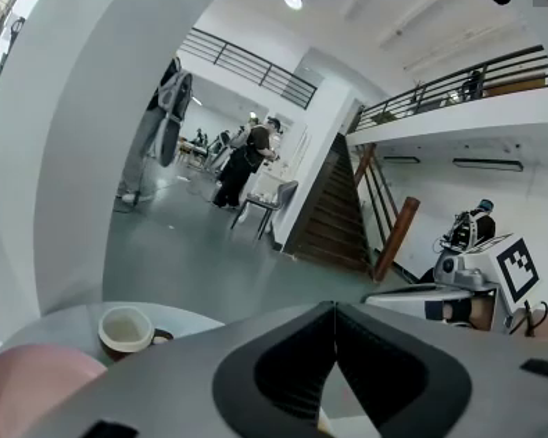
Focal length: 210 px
depth to the spot at pixel (318, 144) - 2.29 m
the spot at pixel (489, 65) camera depth - 1.43 m
the spot at pixel (149, 264) depth (from camera) - 1.44 m
the spot at pixel (358, 46)-the spot at pixel (491, 246) closer to camera - the spot at pixel (491, 246)
depth of the spot at pixel (489, 33) - 1.83 m
